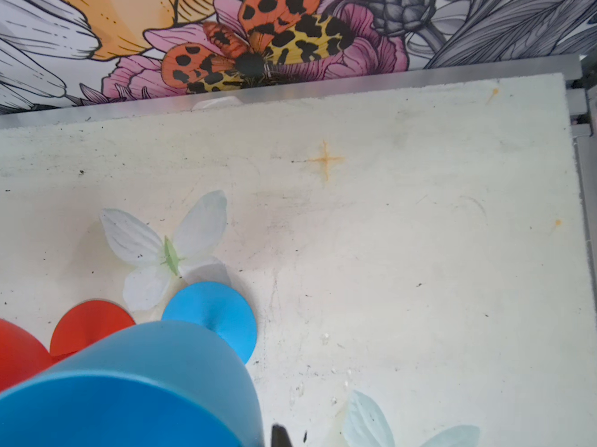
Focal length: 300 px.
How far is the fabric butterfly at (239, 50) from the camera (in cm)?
23.3
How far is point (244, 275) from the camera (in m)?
0.242
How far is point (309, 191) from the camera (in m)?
0.244
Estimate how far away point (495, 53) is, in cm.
25.7
